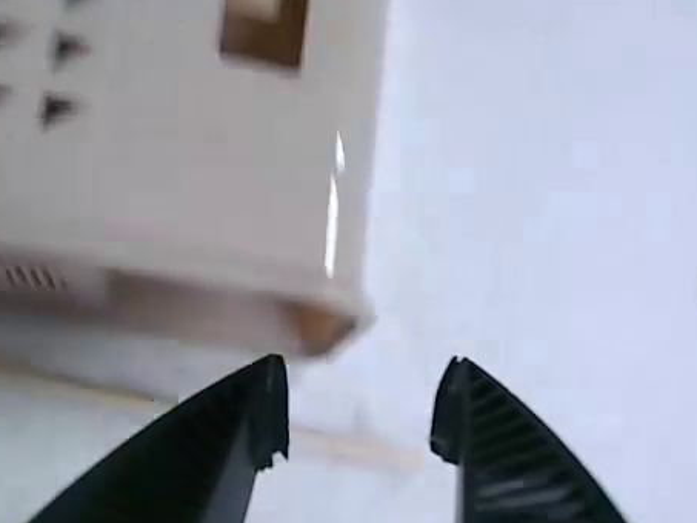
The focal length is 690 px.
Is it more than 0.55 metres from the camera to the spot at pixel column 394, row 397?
Nope.
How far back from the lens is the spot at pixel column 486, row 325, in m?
The camera is 0.241 metres from the spot at pixel column 486, row 325.
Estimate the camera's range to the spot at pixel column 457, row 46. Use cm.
The spot at pixel column 457, row 46 sits about 26.3 centimetres away.
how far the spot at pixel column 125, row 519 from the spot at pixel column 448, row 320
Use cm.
Around 16.4 centimetres, point to point.
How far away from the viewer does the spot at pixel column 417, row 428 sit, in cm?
Roughly 22.6 centimetres from the viewpoint.
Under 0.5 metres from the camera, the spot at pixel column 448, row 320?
Yep.
